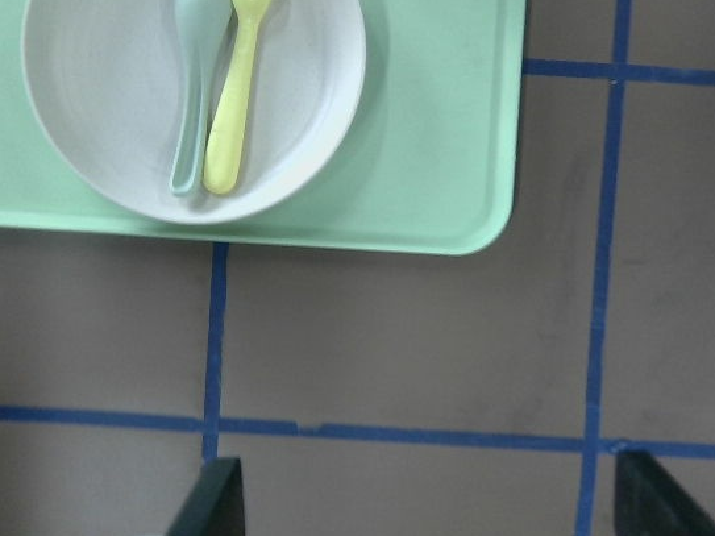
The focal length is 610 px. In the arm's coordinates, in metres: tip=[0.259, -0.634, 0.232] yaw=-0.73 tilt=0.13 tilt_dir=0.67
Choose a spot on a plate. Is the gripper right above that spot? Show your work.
Plate: pixel (100, 32)
Where the gripper would land: (394, 346)
Error right in the picture ~ -0.175 m
Error up in the picture ~ 0.197 m
Picture right, in the arm's axes = (cos(yaw), sin(yaw)) = (cos(-0.73), sin(-0.73)) = (0.745, -0.667)
Picture up, in the arm's axes = (-sin(yaw), cos(yaw)) = (0.667, 0.745)
Move = error right * picture right + error up * picture up = -0.175 * (0.745, -0.667) + 0.197 * (0.667, 0.745) = (0.001, 0.263) m
Goal = tip + move = (0.259, -0.634) + (0.001, 0.263) = (0.260, -0.371) m
Distance to move = sqrt(0.001**2 + 0.263**2) = 0.263 m
Lined up (within 0.02 m)? 0.263 >= 0.02, so no
